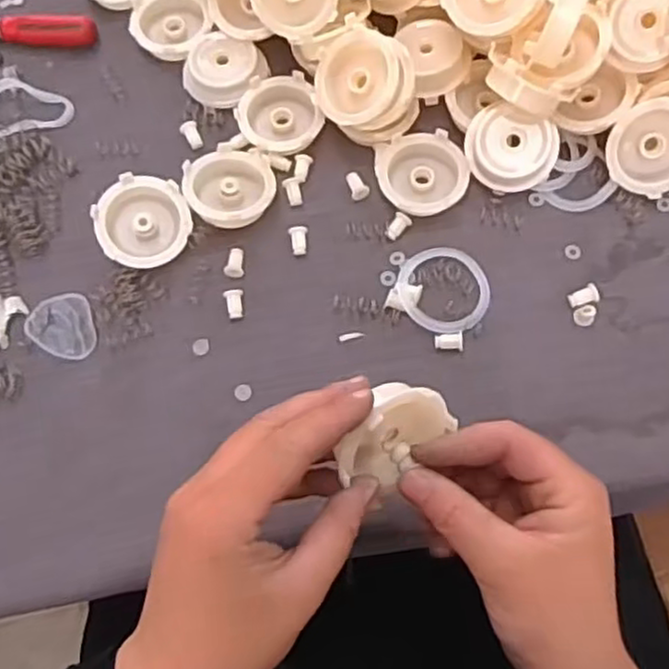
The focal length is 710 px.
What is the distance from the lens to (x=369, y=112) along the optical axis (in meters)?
0.420

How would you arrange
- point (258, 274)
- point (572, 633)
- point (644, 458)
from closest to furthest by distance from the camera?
point (572, 633) < point (644, 458) < point (258, 274)

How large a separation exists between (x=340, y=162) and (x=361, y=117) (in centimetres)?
3.6

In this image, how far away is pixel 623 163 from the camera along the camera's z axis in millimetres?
430

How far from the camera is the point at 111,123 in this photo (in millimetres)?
461

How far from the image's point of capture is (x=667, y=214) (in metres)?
0.429

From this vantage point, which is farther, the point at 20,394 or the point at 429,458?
the point at 20,394

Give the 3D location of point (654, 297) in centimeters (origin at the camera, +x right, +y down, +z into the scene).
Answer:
(18.7, -2.2, 41.6)

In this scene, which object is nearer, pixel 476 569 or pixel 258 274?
pixel 476 569

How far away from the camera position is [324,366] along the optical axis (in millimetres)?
406

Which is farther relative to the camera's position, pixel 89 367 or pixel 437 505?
pixel 89 367

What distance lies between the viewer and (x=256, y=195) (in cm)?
42.9

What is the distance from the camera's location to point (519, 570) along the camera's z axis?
0.883 ft

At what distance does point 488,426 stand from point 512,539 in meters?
0.044

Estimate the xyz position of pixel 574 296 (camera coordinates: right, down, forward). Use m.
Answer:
(0.138, -0.022, 0.411)

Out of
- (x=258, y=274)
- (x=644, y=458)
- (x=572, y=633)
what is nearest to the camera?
(x=572, y=633)

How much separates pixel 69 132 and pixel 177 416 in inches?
8.05

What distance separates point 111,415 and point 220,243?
4.63 inches

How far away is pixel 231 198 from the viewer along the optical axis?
428 mm

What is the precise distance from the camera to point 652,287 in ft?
1.372

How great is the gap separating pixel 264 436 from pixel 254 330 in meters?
0.155

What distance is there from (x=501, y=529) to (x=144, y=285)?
251 mm

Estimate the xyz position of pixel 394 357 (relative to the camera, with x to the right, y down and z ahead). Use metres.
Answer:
(0.034, 0.013, 0.405)
